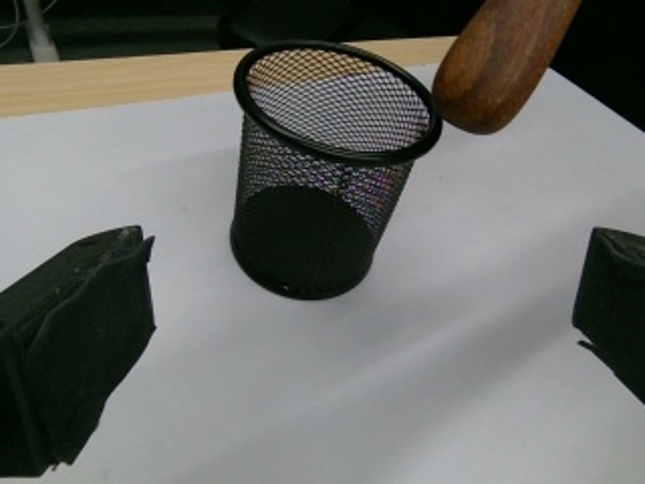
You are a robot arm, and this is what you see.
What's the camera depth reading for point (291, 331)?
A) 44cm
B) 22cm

B

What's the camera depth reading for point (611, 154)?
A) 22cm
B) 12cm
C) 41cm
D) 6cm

C

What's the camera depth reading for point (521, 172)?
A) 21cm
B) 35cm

B

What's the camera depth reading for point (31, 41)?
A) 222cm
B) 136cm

B

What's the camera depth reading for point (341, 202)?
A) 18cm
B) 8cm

A

